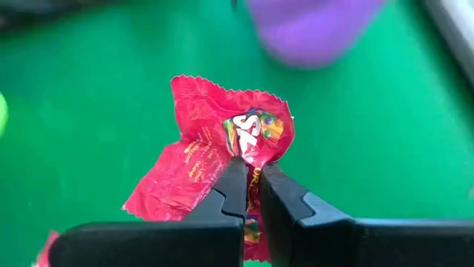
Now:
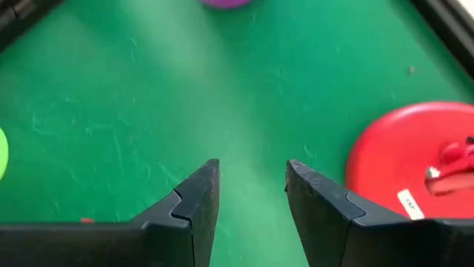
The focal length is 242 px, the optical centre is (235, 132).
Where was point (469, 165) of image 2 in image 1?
out of view
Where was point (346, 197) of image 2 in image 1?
on the gripper
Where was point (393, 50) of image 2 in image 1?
[449, 166]
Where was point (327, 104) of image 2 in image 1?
[368, 199]
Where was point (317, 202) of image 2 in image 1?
on the gripper
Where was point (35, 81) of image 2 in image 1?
[64, 69]
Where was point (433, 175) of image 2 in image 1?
out of view
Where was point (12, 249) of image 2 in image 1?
on the gripper
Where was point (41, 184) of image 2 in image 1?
[23, 177]
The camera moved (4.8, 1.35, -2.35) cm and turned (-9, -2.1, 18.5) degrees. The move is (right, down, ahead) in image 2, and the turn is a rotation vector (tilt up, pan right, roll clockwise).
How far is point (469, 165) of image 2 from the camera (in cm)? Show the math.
Match in image 1: out of view, so can't triangulate
Depth ≈ 15.3 cm
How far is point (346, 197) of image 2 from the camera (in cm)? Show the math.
Match in image 1: it moves with the camera, so can't triangulate
Depth ≈ 6.9 cm
